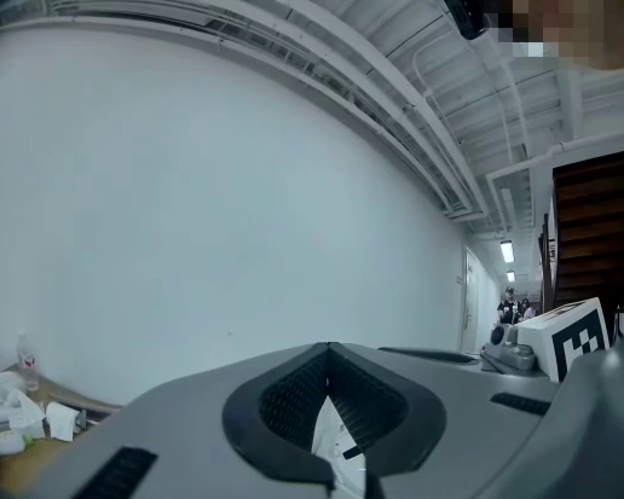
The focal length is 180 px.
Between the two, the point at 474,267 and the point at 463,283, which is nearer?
the point at 463,283

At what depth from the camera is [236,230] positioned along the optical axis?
0.754 metres

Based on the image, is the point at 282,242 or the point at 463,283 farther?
the point at 463,283

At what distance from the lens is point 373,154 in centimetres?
135.9

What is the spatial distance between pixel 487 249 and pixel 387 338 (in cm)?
380.1

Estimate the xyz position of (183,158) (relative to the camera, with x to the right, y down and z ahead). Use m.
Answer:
(-0.565, -0.394, 0.668)

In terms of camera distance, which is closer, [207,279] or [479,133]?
[207,279]

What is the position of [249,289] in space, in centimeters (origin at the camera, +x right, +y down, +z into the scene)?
(-26.3, 16.7, 74.4)

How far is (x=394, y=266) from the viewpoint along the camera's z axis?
4.143 ft

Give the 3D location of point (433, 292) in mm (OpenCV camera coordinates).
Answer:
(1188, 429, 1547)

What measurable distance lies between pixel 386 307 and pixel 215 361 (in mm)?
1038

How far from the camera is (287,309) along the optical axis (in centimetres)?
81.1

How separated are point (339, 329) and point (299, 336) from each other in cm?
23.9

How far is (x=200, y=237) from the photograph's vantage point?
0.675m

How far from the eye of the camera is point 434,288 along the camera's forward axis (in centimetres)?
156.8

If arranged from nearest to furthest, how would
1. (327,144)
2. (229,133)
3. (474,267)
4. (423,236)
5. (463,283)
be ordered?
(229,133)
(327,144)
(423,236)
(463,283)
(474,267)

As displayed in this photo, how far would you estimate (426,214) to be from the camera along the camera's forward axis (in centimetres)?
169.8

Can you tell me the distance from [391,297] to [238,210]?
1.100 m

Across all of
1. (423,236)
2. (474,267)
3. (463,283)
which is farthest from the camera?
(474,267)

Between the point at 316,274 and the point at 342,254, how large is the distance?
0.213 m

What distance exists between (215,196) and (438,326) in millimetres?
2144

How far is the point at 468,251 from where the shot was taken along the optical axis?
2373mm

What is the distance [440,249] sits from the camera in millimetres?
1771
